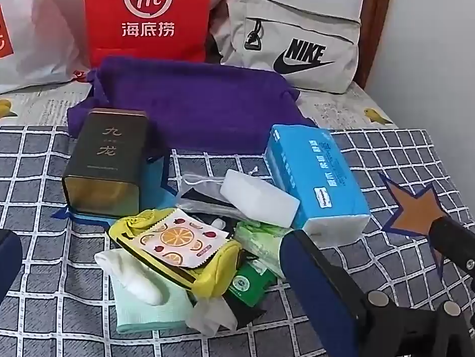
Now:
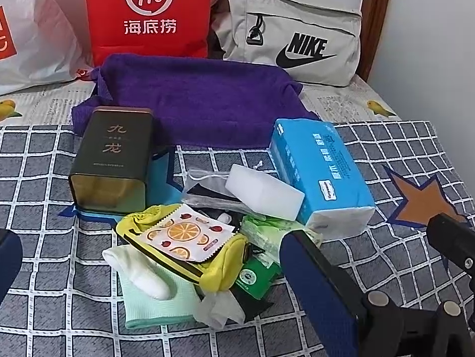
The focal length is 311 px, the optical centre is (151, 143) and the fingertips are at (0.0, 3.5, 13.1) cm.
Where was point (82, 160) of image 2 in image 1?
[76, 162]
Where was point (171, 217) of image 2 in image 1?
[165, 222]
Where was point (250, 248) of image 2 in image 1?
[244, 255]
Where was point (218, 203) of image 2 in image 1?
[212, 208]
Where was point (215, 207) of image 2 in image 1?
[209, 213]
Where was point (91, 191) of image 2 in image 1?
[84, 193]
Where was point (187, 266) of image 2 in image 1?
[180, 272]
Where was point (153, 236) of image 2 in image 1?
[146, 240]
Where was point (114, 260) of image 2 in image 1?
[106, 264]
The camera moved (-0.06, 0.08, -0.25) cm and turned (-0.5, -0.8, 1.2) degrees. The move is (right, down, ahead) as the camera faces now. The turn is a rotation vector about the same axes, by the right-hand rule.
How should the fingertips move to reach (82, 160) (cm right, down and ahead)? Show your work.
Match in image 1: (76, 162)
Lens distortion: small
Without the rotation = (76, 162) rotated by (0.5, 0.8, -1.2) degrees = (81, 161)
Disparity in x = 81 − 82 = -1 px, too small to triangulate
Estimated depth ≈ 31.3 cm
Right of the camera ≈ -7.1 cm
Down from the camera ≈ 1.7 cm
From the fingertips = (right, down, depth) − fingertips = (-7.1, 1.7, 31.3) − (0.0, 3.5, 13.1) = (-7.1, -1.8, 18.2) cm
Is that point where the fingertips would close? no
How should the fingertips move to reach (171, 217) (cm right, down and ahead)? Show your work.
Match in image 1: (165, 222)
Lens distortion: small
Without the rotation = (165, 222) rotated by (0.5, 0.8, -1.2) degrees = (171, 219)
Disparity in y = 219 − 217 = 2 px, too small to triangulate
Estimated depth ≈ 27.6 cm
Right of the camera = (x − centre x) × depth / focal length = (171 − 151) × 27.6 / 311 = 1.8 cm
Down from the camera = (y − centre y) × depth / focal length = (217 − 143) × 27.6 / 311 = 6.6 cm
From the fingertips = (right, down, depth) − fingertips = (1.8, 6.6, 27.6) − (0.0, 3.5, 13.1) = (1.8, 3.1, 14.5) cm
Is that point where the fingertips would close? no
